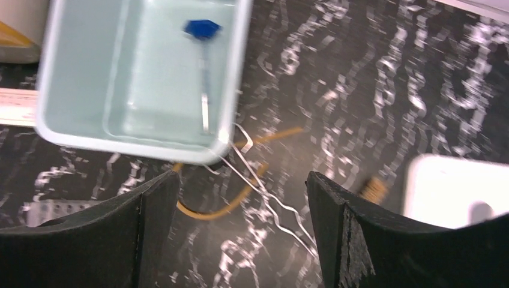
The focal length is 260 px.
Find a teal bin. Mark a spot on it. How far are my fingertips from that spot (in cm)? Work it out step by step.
Where the fingertips would meet: pixel (241, 177), depth ≈ 14.9 cm
Teal bin: pixel (119, 103), depth ≈ 40.7 cm
Forward = object depth - fingertip depth = 40.7 - 14.9 = 25.8 cm
Right of the fingertips ≈ -20.6 cm
Down from the fingertips ≈ -8.5 cm
Distance = sqrt(forward^2 + right^2 + down^2) = sqrt(25.8^2 + (-20.6)^2 + (-8.5)^2) = 34.1 cm
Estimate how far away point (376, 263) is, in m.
0.067
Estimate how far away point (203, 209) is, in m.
0.414
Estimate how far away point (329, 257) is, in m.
0.107
